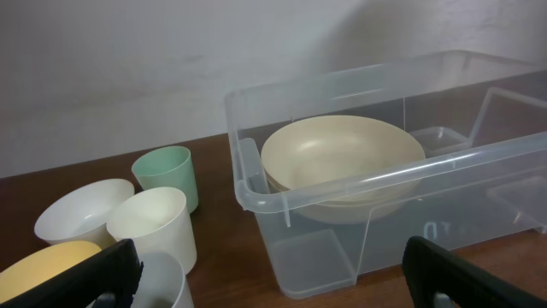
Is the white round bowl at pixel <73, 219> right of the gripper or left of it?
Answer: Going by the photo, left.
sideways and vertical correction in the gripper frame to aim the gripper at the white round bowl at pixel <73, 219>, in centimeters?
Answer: Move the gripper 29.1 centimeters to the left and 18.6 centimeters down.
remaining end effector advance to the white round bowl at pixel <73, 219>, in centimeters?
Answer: The white round bowl at pixel <73, 219>: 24.4 centimeters.
